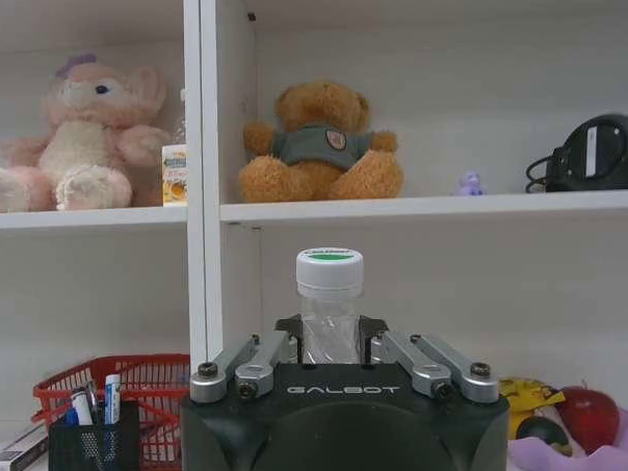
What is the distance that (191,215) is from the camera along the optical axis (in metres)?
0.465

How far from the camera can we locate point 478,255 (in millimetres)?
676

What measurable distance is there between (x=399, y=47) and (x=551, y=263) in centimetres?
44.1

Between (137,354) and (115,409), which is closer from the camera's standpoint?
(115,409)

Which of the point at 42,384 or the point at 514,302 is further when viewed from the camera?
the point at 514,302

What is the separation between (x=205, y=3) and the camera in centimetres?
46.9

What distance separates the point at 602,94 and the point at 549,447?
560 mm

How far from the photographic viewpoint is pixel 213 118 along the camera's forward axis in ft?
1.528

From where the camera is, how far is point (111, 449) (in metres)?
0.447

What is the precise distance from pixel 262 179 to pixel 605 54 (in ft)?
2.052

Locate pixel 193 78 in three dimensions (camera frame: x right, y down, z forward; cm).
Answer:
(-13.9, -18.2, 46.9)

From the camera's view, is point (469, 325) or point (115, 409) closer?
point (115, 409)

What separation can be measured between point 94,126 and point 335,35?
42.0 cm

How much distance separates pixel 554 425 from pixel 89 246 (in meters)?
0.767

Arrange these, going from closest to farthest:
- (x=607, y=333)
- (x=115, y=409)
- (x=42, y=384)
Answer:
(x=115, y=409) → (x=42, y=384) → (x=607, y=333)

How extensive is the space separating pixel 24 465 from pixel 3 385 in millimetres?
234

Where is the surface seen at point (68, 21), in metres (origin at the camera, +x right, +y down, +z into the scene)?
(-0.394, -0.344, 0.641)

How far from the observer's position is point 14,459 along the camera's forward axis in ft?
1.774

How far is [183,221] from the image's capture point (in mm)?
468

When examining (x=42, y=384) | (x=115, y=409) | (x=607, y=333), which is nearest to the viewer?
(x=115, y=409)

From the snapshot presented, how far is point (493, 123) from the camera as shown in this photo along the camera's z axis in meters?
0.682

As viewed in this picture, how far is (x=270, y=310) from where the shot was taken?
69.7cm

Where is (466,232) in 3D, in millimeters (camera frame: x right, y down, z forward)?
(253, -5, 678)
